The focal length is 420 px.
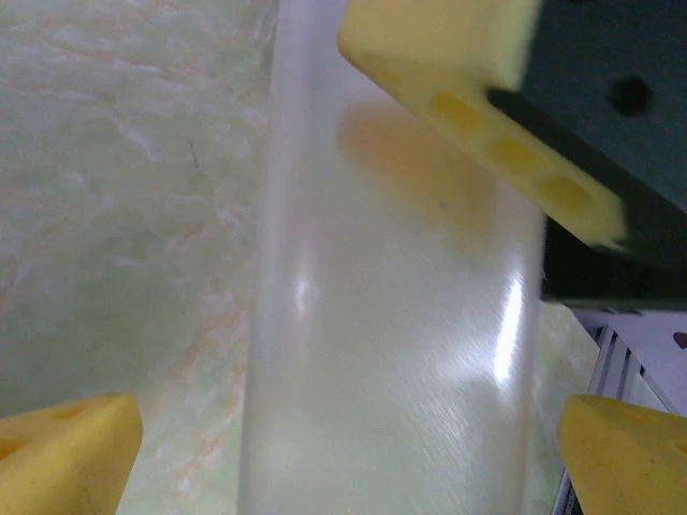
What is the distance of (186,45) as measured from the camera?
37.4cm

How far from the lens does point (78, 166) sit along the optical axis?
0.262m

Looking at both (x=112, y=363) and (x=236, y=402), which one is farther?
(x=236, y=402)

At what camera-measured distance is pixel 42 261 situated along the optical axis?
22.4 centimetres

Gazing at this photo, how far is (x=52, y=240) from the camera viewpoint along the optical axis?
23.2 centimetres

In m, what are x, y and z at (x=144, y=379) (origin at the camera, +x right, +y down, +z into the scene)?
(-0.107, 0.066, 0.225)

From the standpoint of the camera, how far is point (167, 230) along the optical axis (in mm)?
276

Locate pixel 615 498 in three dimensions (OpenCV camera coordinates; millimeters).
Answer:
(47, 41, 72)

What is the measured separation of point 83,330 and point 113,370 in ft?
0.086

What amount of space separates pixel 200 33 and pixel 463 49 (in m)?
0.408

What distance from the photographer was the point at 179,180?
300 millimetres

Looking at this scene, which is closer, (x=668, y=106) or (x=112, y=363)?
(x=668, y=106)

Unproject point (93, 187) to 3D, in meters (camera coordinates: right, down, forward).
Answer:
(-0.155, -0.044, 0.261)

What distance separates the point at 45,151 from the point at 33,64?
0.238 feet

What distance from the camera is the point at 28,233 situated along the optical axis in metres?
0.227

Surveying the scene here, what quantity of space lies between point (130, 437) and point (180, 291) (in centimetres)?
18.0

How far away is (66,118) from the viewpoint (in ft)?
0.895

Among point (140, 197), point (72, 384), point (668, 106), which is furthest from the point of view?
point (140, 197)

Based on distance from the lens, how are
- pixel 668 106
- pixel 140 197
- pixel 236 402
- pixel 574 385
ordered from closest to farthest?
pixel 668 106, pixel 236 402, pixel 140 197, pixel 574 385

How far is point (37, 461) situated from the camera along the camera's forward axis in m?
0.063

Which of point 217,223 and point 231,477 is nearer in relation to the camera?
point 231,477

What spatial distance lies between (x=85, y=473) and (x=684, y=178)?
106mm
